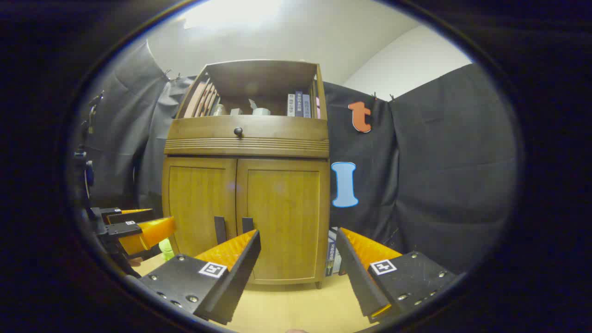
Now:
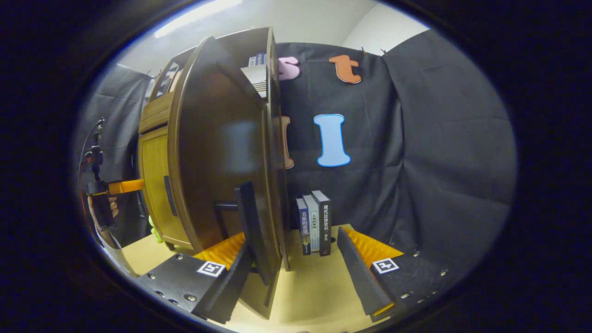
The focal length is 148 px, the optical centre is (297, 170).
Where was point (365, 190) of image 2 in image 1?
[365, 223]
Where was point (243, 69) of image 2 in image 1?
[305, 125]
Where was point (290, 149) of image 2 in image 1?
hidden
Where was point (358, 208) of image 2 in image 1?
hidden
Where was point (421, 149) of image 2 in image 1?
[411, 191]
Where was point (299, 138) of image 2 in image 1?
hidden
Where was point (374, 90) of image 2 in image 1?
[380, 143]
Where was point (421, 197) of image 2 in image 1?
[409, 227]
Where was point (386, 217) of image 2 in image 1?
hidden
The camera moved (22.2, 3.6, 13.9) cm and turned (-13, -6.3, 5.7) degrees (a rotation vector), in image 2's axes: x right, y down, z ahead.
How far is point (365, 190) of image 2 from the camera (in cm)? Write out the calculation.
Match in image 1: (365, 223)
Lens distortion: too large to triangulate
Estimated depth ≈ 73.0 cm
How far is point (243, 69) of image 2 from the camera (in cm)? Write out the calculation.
Match in image 1: (305, 125)
Lens distortion: too large to triangulate
Estimated depth ≈ 32.5 cm
